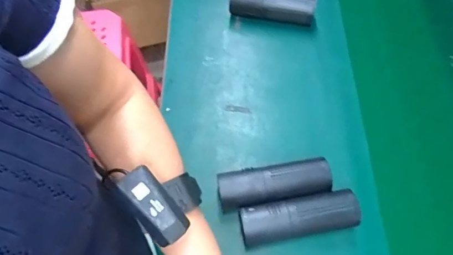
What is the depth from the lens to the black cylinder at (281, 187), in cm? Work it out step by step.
Edges: (217, 194), (330, 170)
Physical size across the line of sight ~ 17.1 cm
Size in the image = sqrt((330 - 217)**2 + (194 - 170)**2) = 116 px
Focal length ~ 370 px
Distance from the camera = focal length * physical size / size in the image = 370 * 17.1 / 116 = 54.5 cm
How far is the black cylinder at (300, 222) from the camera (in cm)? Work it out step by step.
Edges: (241, 229), (359, 204)
Physical size across the line of sight ~ 16.8 cm
Size in the image = sqrt((359 - 241)**2 + (229 - 204)**2) = 121 px
Distance from the camera = focal length * physical size / size in the image = 370 * 16.8 / 121 = 51.4 cm
